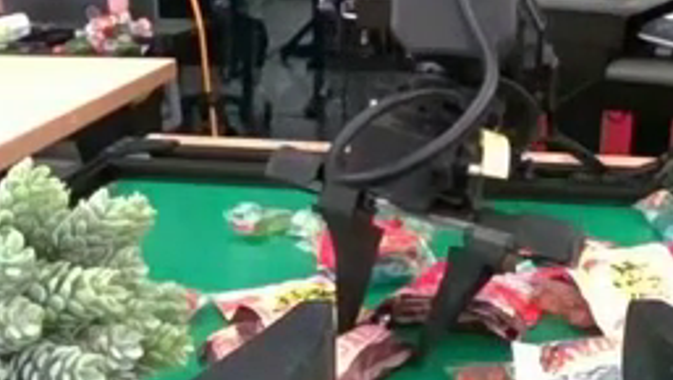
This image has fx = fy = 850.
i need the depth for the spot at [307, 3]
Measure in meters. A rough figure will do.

3.57 meters

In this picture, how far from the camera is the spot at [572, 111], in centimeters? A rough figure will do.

113 centimeters

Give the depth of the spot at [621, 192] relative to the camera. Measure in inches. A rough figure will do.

29 inches

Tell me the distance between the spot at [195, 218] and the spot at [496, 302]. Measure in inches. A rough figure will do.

12 inches

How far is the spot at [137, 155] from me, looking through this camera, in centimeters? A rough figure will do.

85 centimeters

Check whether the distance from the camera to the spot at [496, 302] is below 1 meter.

Yep

